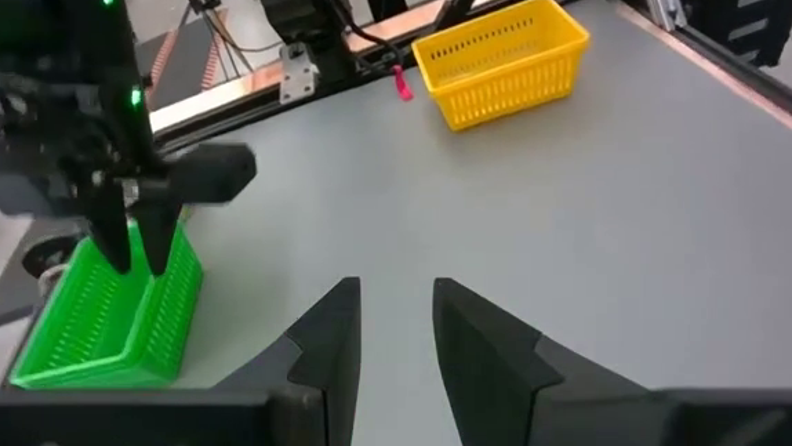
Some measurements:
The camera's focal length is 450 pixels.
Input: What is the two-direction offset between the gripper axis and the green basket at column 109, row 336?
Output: Left 255mm / down 203mm.
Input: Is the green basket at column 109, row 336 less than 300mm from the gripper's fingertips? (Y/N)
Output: N.
